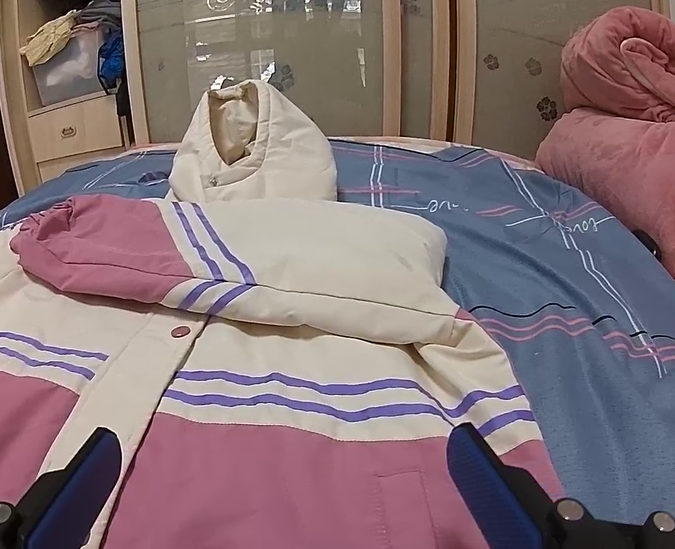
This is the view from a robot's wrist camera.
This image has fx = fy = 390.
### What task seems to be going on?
A jacket is being folded on a bed.

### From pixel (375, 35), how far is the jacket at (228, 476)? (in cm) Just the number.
112.9

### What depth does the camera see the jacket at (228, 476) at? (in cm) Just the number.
16.7

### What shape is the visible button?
Round

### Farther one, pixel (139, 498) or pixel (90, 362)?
pixel (90, 362)

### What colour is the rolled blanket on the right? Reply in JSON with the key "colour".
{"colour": "pink"}

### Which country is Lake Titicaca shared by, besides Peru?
Bolivia

